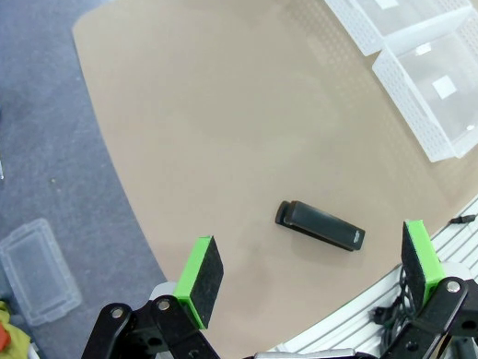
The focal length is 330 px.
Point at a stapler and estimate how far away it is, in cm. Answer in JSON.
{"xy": [320, 227], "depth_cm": 41.1}
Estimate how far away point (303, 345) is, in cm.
52.5
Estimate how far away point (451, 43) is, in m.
0.619
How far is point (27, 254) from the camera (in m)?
1.105
